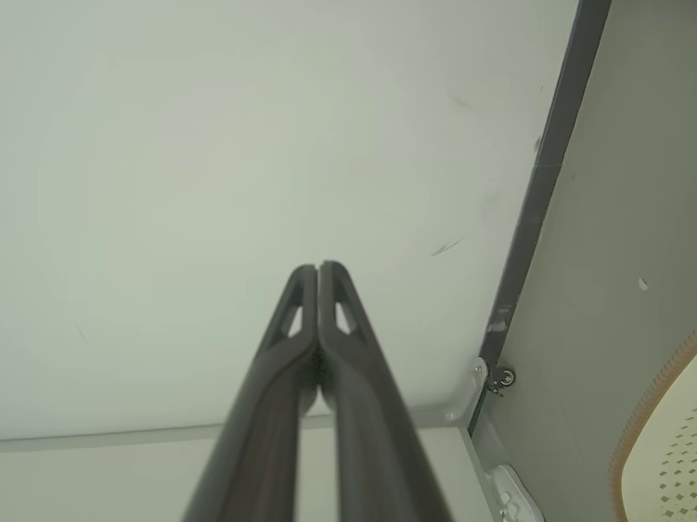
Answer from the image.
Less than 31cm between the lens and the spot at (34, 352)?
no
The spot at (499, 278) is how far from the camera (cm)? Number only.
86.7
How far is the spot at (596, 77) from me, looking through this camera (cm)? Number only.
64.8
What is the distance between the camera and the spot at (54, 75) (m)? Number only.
0.516
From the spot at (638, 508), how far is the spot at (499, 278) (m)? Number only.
0.454
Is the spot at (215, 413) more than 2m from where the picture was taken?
no
